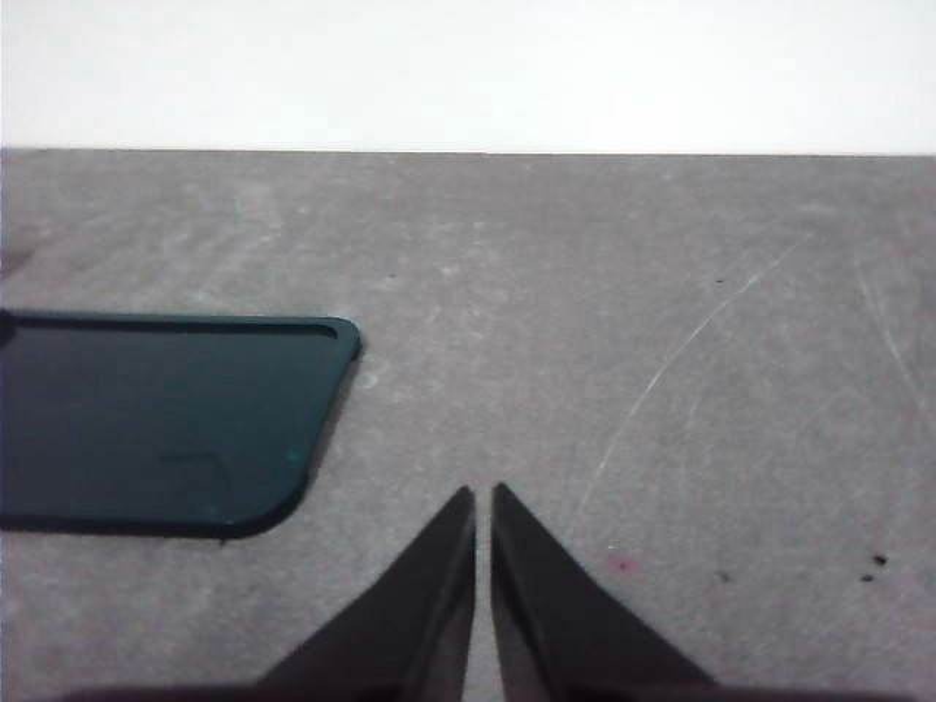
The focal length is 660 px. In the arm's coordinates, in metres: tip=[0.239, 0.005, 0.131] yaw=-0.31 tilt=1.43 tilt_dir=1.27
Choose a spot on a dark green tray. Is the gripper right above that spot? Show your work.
Dark green tray: pixel (148, 424)
Going straight down, the gripper lands: below the image
Error right in the image ≈ -0.170 m
Error up in the image ≈ 0.170 m
Image right, in the arm's axes = (cos(yaw), sin(yaw)) = (cos(-0.31), sin(-0.31)) = (0.952, -0.305)
Image up, in the arm's axes = (-sin(yaw), cos(yaw)) = (0.305, 0.952)
Move = error right × image right + error up × image up = -0.170 × (0.952, -0.305) + 0.170 × (0.305, 0.952) = (-0.110, 0.214) m
Goal = tip + move = (0.239, 0.005) + (-0.110, 0.214) = (0.129, 0.219) m
Distance to move = √((-0.110)² + 0.214²) = 0.241 m
Lined up (within 0.02 m)? 0.241 ≥ 0.02, so no
